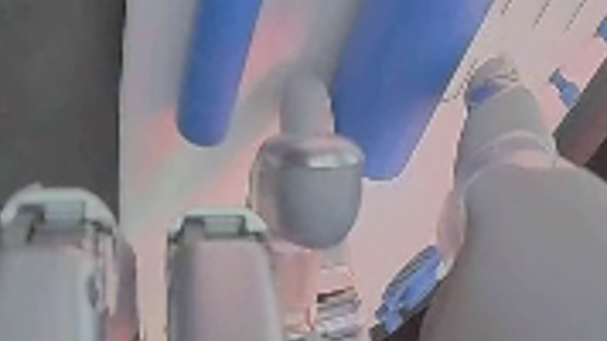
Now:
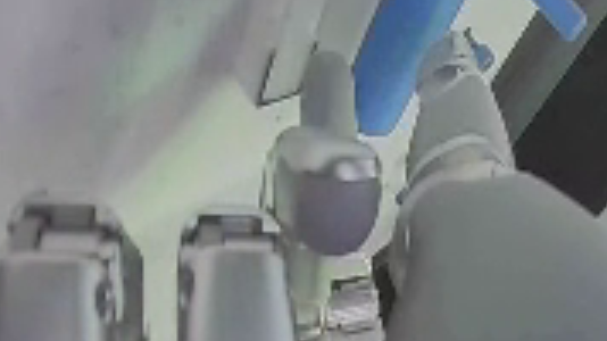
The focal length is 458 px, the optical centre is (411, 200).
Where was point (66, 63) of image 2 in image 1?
[324, 28]
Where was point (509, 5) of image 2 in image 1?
[590, 50]
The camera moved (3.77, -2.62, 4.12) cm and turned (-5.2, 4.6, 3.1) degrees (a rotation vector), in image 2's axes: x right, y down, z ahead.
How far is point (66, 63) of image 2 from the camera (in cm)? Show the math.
In image 1: (324, 28)
Lens distortion: too large to triangulate
Depth by eye ≈ 8.3 cm
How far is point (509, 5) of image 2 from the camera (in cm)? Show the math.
In image 1: (590, 50)
Lens distortion: too large to triangulate
Depth by eye ≈ 26.7 cm
